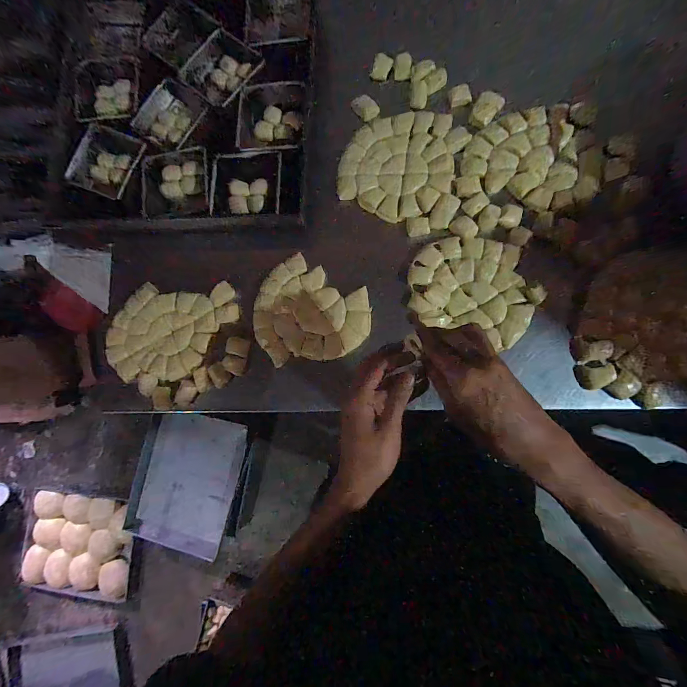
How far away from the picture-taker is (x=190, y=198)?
22.67 inches

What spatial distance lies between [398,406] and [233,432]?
3.677 ft

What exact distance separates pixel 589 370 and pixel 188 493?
1405 millimetres

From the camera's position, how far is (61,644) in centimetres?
136.6

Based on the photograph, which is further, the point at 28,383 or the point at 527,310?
the point at 28,383

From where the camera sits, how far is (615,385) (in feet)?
1.59

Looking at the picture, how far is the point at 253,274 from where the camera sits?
1.826 ft

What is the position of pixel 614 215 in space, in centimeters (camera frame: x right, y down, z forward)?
(39.2, -18.6, 48.6)

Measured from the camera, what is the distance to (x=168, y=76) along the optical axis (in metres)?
0.60

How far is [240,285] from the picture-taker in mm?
561

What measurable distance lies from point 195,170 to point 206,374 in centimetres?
35.0

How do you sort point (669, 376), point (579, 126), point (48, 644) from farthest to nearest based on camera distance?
1. point (48, 644)
2. point (579, 126)
3. point (669, 376)

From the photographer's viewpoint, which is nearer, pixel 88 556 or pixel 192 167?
pixel 192 167

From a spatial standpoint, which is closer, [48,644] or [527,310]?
[527,310]

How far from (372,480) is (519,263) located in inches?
15.76

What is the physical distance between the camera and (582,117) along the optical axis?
0.52 metres

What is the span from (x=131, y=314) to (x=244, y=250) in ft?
0.74

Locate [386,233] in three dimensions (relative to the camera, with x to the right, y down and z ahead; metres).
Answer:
(0.070, -0.178, 0.545)

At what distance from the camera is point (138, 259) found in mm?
579

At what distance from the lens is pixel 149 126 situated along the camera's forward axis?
23.25 inches

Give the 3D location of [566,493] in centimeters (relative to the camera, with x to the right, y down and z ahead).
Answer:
(19.0, 12.7, 28.5)

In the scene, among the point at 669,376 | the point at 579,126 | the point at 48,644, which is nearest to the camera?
the point at 669,376

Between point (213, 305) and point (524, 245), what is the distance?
19.86 inches
